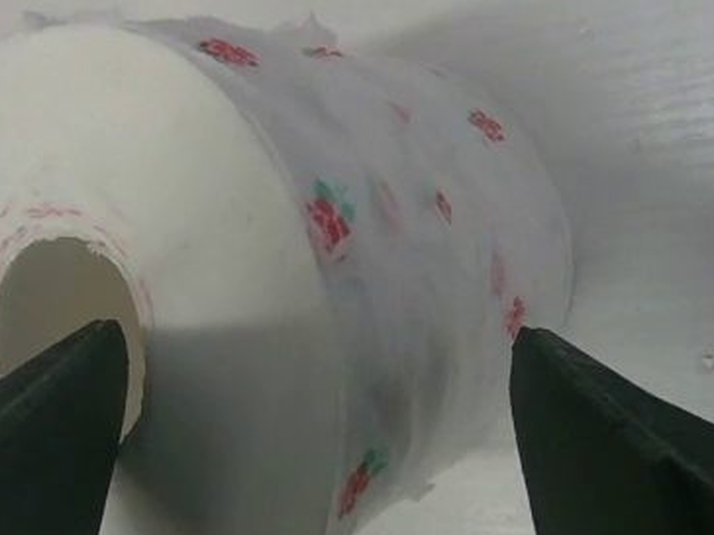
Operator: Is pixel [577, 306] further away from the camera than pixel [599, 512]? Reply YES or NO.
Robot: YES
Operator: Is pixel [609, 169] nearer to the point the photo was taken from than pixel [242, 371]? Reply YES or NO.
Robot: NO
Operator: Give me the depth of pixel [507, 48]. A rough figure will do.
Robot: 212 millimetres
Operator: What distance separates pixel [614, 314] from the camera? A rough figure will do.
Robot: 210 millimetres
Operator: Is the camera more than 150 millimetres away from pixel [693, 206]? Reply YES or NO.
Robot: YES
